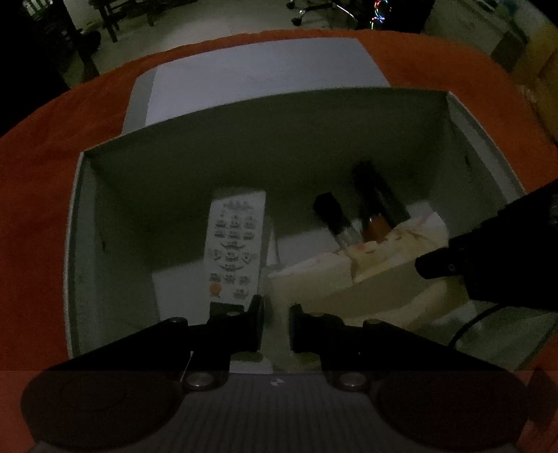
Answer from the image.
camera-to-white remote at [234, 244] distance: 20.5 cm.
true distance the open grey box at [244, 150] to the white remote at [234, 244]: 7.8 cm.
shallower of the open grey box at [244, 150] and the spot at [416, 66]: The open grey box at [244, 150].
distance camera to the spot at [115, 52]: 116.3 cm.
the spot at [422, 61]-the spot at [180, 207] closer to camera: The spot at [180, 207].
